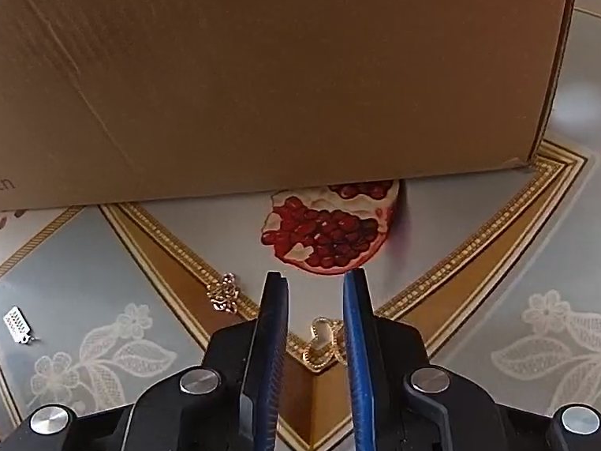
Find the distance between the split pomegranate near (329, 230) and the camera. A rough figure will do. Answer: approximately 17 centimeters
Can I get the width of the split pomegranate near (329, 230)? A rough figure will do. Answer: approximately 5 centimeters
